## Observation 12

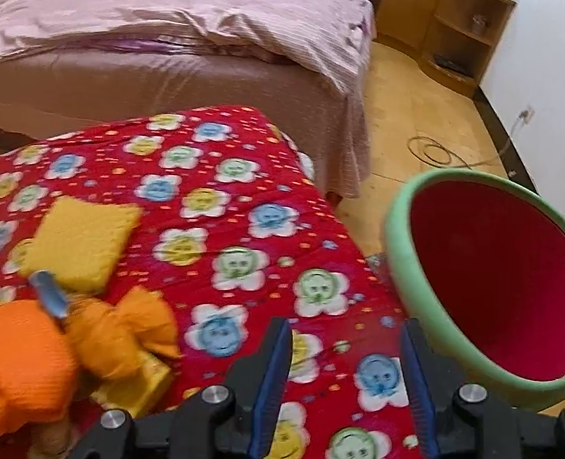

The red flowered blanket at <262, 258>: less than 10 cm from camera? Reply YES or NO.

NO

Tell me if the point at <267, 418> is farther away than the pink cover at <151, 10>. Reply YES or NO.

NO

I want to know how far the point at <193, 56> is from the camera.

80.7 cm

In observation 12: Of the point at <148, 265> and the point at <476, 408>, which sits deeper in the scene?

the point at <148, 265>

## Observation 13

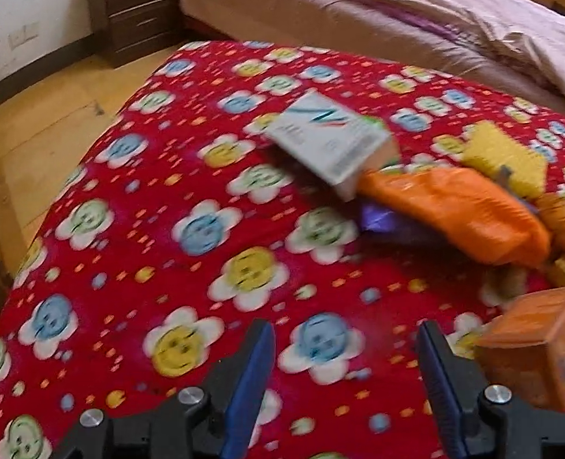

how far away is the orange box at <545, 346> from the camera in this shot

11.3 cm

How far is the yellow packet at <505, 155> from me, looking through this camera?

26.5 cm

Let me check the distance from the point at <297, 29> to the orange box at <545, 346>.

125.3 cm

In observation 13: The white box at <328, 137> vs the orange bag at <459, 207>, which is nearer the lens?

the orange bag

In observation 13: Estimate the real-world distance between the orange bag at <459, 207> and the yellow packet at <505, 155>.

13.6 cm

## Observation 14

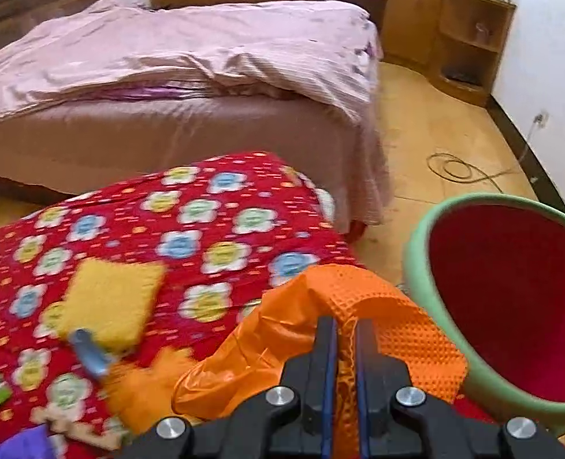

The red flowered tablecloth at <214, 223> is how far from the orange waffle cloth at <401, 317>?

23.7 cm

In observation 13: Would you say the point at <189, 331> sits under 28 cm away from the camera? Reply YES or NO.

YES

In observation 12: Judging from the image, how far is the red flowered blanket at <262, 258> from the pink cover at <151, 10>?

93.8 cm

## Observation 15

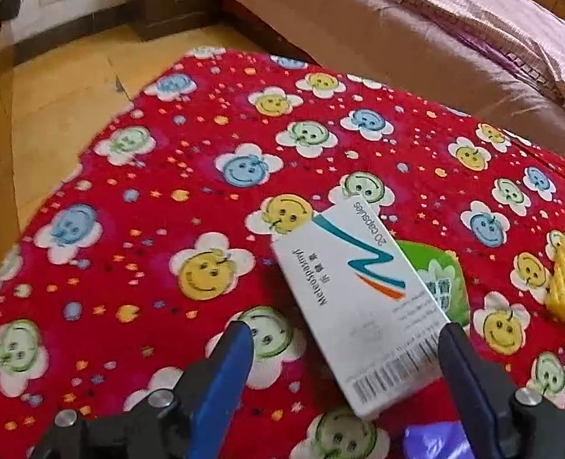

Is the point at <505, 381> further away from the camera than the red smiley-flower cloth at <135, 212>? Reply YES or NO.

NO

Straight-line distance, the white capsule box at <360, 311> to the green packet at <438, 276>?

4.2 cm

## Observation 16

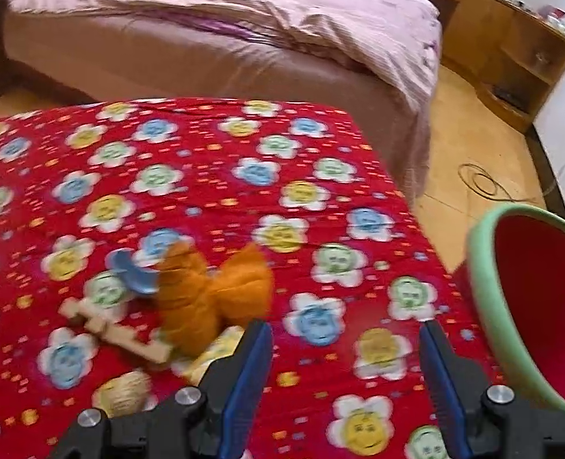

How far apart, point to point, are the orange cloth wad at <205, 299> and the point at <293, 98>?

75.0 cm

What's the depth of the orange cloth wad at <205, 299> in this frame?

18.3 cm

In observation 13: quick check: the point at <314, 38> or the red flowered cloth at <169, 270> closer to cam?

the red flowered cloth at <169, 270>

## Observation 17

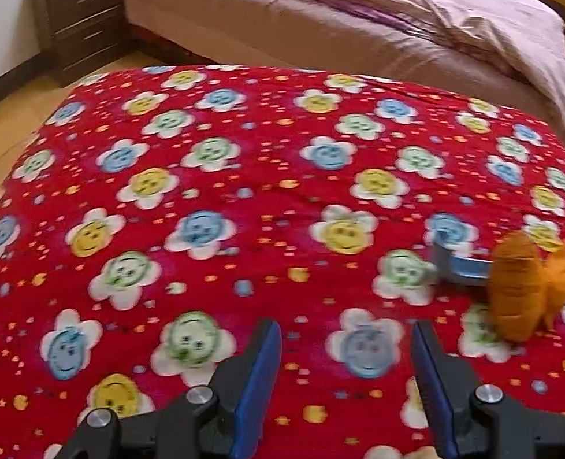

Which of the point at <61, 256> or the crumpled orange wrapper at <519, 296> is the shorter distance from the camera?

the crumpled orange wrapper at <519, 296>

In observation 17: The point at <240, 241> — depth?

20.7 cm

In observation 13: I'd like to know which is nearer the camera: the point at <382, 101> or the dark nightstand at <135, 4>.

the point at <382, 101>

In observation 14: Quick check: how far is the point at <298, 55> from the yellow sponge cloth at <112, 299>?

73.7 cm

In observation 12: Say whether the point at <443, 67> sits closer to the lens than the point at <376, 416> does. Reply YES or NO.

NO

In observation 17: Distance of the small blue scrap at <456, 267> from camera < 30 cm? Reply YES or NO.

YES

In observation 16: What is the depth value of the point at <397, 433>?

17.3 cm

